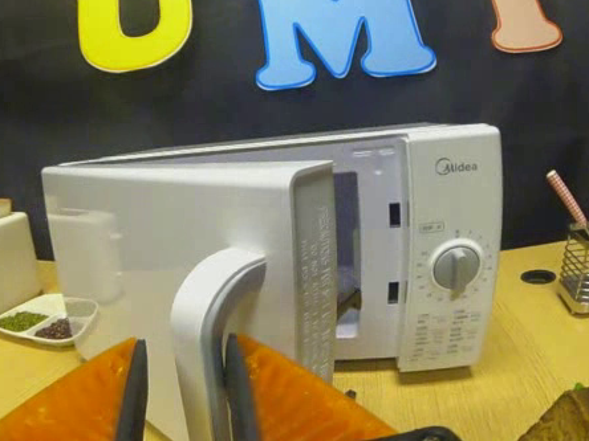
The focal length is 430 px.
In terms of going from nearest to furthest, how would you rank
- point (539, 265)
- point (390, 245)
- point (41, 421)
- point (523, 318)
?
point (41, 421) → point (390, 245) → point (523, 318) → point (539, 265)

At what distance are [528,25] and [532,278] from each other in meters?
0.522

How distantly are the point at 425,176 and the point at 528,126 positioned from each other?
0.543 metres

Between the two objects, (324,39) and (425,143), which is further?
(324,39)

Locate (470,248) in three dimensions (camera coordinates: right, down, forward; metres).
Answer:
(0.141, 0.028, 0.328)

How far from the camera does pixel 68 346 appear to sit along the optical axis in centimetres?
48.3

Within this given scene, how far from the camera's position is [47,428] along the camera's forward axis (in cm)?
8.0

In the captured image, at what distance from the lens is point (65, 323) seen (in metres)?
0.531

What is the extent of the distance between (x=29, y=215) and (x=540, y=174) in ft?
3.686

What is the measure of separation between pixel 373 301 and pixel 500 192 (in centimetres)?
15.4

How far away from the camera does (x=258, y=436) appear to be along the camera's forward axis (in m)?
0.089

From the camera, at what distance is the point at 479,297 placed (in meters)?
0.340

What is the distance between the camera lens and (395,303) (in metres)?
0.379

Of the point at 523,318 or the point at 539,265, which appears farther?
the point at 539,265

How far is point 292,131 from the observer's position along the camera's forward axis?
2.570 feet

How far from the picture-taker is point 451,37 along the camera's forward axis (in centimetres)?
70.0

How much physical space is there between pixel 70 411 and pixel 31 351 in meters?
0.483

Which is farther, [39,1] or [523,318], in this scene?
[39,1]

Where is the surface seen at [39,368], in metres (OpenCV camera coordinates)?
(-0.283, 0.212, 0.419)

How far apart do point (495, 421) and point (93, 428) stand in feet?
1.072

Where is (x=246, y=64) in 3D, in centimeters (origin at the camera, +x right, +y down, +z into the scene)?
(-8.2, -33.6, 76.4)

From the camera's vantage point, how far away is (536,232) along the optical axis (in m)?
0.751

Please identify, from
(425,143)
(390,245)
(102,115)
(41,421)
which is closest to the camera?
(41,421)
